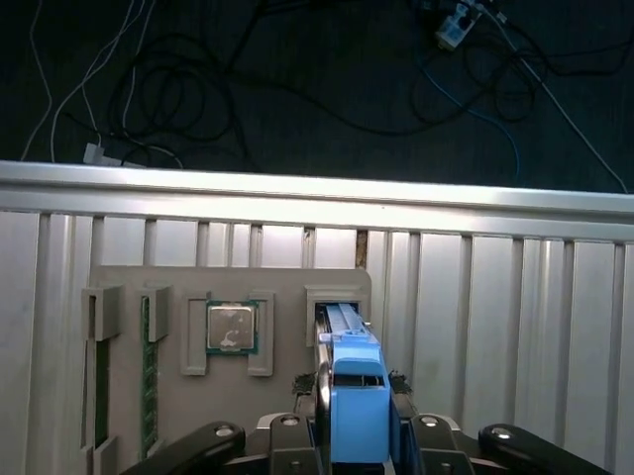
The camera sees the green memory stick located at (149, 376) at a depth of 27.0cm.
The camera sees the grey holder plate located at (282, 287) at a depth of 28.6cm.
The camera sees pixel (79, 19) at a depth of 113.1cm.
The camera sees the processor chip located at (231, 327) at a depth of 27.3cm.
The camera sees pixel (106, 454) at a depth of 27.0cm.
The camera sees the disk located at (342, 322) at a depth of 20.5cm.
